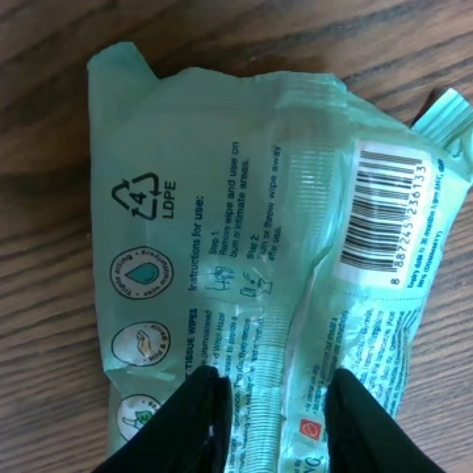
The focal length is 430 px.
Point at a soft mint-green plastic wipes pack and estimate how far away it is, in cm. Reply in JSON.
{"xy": [277, 199], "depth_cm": 8.2}
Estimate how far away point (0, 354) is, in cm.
12.0
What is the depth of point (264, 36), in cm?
9.0
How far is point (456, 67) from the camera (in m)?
0.095
